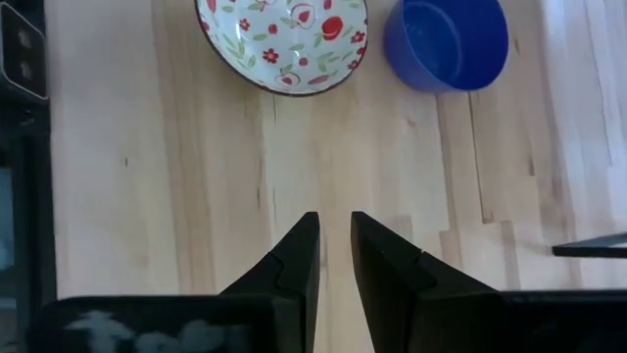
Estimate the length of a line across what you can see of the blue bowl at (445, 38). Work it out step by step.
True size ≈ 11.8 cm
Opposite edges: (384, 46), (507, 46)
Apparent size = 507 − 384 = 123 px
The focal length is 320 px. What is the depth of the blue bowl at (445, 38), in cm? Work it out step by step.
Depth = focal length × true size / apparent size = 320 × 11.8 / 123 = 30.7 cm
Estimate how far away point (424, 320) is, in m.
0.06
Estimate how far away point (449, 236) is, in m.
0.31
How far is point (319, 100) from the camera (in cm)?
27.4
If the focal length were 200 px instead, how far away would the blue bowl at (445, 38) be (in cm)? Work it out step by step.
Depth = focal length × true size / apparent size = 200 × 11.8 / 123 = 19.2 cm
